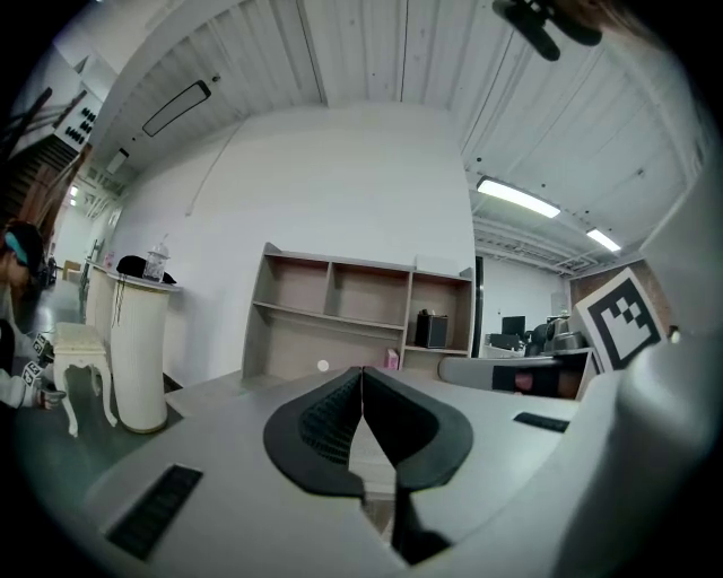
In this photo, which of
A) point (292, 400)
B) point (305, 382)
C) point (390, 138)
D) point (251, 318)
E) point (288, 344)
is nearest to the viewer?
point (292, 400)

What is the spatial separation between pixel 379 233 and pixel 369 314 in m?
0.387

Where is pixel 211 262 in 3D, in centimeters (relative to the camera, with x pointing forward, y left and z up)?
(83.3, 88.3, 14.1)

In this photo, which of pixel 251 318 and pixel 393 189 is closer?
pixel 251 318

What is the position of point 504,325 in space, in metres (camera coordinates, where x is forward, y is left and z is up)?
(2.691, -2.846, -0.783)

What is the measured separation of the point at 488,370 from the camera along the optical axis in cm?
9.9

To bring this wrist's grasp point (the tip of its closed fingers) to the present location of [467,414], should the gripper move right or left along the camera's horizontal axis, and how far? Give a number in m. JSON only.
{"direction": "right", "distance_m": 0.033}

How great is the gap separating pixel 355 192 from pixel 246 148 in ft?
3.650

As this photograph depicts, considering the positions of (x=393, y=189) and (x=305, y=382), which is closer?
(x=305, y=382)

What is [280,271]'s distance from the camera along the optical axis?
78.6 centimetres

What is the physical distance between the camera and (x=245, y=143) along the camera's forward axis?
3.400ft

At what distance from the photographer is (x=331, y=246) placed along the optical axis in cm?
79.5

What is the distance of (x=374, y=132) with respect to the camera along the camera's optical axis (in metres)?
0.950

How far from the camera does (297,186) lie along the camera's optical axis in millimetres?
882

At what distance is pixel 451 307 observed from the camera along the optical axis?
703 millimetres

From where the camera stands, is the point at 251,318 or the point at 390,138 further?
the point at 390,138

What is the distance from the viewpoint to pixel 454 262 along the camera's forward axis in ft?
2.390

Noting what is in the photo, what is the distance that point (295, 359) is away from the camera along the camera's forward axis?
27.84 inches

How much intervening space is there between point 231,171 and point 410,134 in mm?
1357

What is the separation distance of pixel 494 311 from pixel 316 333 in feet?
13.049

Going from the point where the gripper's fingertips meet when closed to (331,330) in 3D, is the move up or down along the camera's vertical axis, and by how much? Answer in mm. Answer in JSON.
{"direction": "down", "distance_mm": 140}

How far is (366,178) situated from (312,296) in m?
0.705

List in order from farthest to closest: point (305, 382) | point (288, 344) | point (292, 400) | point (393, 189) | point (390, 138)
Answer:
point (390, 138) > point (393, 189) > point (288, 344) > point (305, 382) > point (292, 400)

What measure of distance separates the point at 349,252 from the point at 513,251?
4222 mm

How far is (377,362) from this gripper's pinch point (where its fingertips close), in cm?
64.2

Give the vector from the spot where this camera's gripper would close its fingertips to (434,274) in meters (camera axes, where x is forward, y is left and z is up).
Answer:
(0.501, -0.278, 0.095)

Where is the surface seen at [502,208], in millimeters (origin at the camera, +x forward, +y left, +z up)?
(2004, -2178, 1182)
